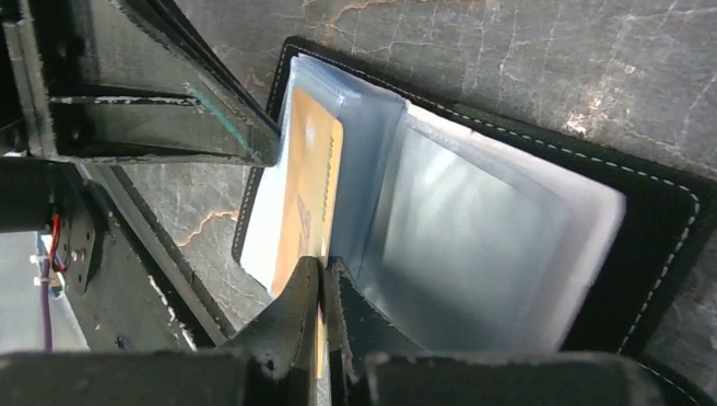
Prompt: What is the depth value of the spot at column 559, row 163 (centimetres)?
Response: 11.9 centimetres.

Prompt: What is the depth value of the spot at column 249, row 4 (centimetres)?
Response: 21.1 centimetres.

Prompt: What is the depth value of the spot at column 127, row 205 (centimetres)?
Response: 32.0 centimetres.

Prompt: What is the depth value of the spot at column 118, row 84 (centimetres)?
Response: 16.5 centimetres.

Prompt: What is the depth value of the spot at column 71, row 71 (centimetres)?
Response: 16.0 centimetres.

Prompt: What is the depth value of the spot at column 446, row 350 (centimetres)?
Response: 13.7 centimetres.

